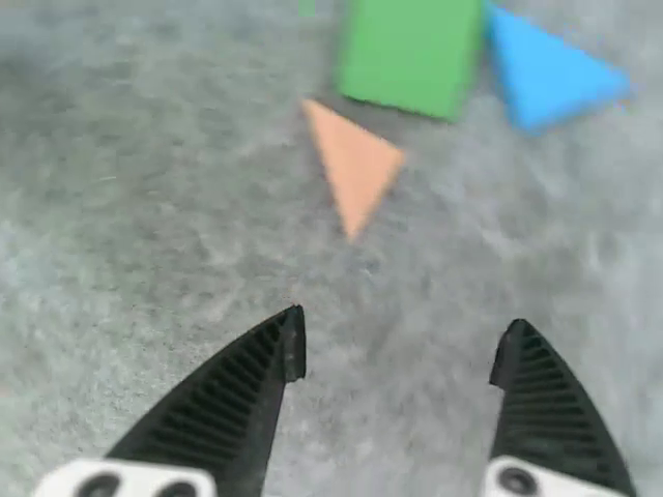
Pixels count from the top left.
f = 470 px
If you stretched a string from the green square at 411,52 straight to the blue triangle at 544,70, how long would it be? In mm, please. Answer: 39mm
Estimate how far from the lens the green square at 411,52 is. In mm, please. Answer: 133mm
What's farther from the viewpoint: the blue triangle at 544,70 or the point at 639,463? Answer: The point at 639,463
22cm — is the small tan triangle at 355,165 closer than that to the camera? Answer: Yes
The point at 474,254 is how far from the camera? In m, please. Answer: 0.170m
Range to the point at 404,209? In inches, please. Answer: 6.4in
